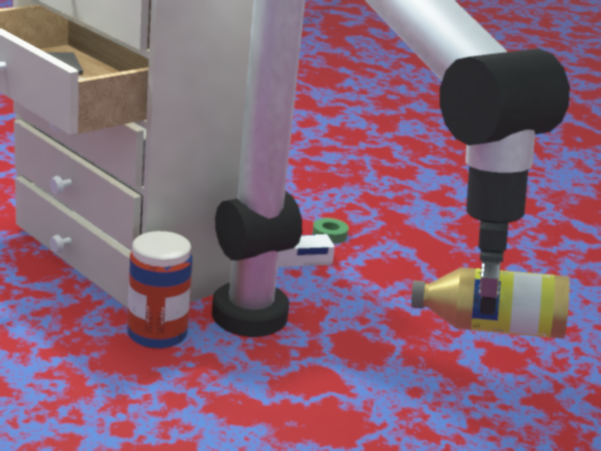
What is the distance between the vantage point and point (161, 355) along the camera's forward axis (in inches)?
57.95

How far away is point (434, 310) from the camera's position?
1133 mm

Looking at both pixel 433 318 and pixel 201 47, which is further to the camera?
pixel 433 318

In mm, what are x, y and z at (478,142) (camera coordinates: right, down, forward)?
(175, -82, 1029)

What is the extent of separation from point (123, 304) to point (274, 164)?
1.069 ft

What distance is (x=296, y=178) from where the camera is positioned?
207.2 centimetres

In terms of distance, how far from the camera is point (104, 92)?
4.461ft

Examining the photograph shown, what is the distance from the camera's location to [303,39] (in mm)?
2929

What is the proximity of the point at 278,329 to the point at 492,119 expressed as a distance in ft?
2.097

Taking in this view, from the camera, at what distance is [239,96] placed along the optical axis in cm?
150.6

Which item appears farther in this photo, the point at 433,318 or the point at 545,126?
the point at 433,318

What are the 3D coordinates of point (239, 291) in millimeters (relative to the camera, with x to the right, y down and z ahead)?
(-89, 97, 1533)

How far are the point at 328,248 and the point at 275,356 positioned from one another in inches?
11.80

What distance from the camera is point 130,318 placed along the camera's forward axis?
1.481 meters

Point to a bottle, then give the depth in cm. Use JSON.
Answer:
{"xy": [514, 303], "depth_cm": 109.4}

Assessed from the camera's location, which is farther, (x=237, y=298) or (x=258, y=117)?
(x=237, y=298)

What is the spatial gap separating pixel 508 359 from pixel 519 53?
639 mm

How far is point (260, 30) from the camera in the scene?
136.2cm
